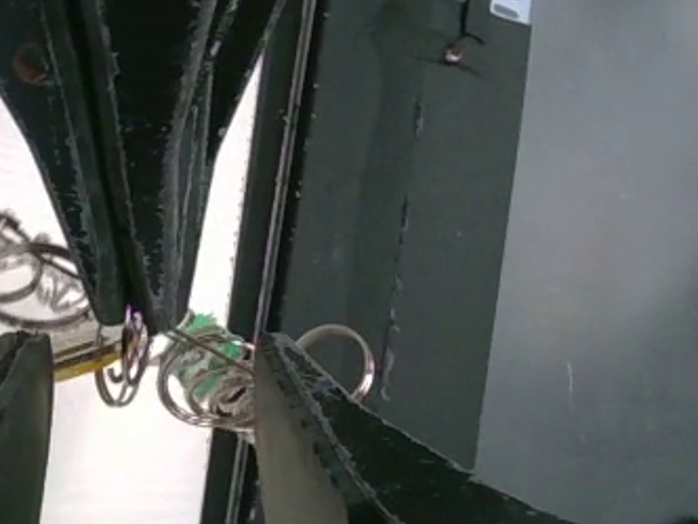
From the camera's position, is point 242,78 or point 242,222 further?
point 242,222

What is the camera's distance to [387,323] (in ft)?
1.528

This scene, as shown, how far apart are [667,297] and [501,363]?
5.20 inches

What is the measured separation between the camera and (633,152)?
567 millimetres

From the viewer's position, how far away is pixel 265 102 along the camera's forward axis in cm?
42.7

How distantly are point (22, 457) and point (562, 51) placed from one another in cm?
47.3

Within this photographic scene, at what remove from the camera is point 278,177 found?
0.436 metres

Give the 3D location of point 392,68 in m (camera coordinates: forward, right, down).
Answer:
(0.468, 0.019, -0.097)

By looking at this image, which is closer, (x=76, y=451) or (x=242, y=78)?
(x=242, y=78)

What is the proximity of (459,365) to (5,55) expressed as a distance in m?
0.404

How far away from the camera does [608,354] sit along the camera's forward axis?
0.556 meters

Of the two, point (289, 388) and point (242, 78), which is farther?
point (242, 78)

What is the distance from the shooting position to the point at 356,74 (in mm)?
456

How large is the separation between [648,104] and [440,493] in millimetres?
526

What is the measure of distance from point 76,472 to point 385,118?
0.226 m

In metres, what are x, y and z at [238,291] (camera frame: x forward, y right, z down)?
(0.420, -0.052, 0.014)

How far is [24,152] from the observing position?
0.357 meters

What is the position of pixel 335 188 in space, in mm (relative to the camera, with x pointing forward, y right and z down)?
(449, -8, -36)

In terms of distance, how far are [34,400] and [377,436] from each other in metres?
0.051

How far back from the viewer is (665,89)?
0.582 m

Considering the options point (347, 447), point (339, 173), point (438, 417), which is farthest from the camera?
point (438, 417)

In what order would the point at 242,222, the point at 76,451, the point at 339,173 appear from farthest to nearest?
the point at 339,173, the point at 242,222, the point at 76,451

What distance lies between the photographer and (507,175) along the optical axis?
510 millimetres
